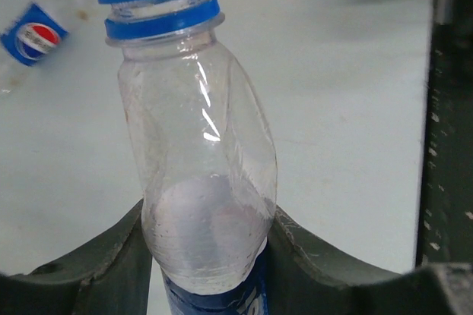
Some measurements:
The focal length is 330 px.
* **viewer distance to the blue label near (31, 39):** 44.2 cm
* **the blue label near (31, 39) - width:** 7.3 cm
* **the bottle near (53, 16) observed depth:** 44.3 cm
